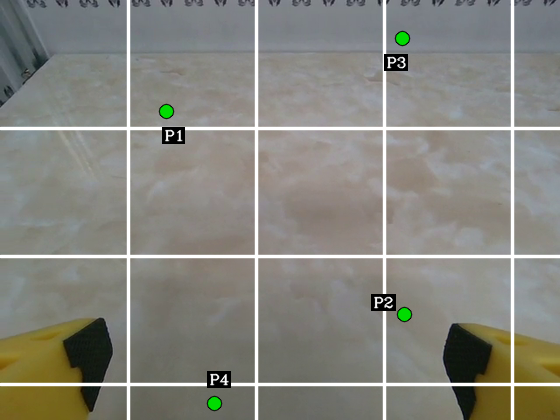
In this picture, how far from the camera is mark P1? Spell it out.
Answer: thirty-one centimetres
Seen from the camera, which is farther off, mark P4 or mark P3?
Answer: mark P3
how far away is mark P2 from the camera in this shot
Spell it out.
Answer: eighteen centimetres
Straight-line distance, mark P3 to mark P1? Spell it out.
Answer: twenty-eight centimetres
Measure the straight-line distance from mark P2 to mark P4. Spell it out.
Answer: ten centimetres
